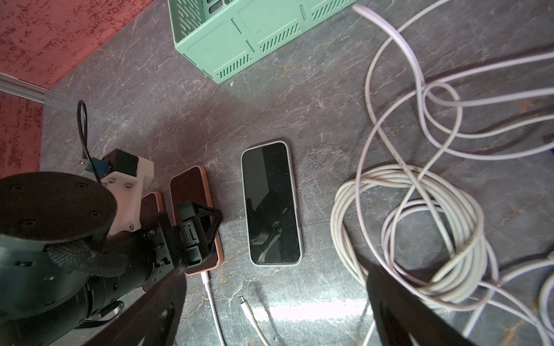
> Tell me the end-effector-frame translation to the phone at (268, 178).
left by 9 millimeters, down by 41 millimeters, forward by 172 millimeters
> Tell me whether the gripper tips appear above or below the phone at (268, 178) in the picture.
below
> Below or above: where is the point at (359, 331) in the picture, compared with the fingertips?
below
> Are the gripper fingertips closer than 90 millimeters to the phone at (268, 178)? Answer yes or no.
no
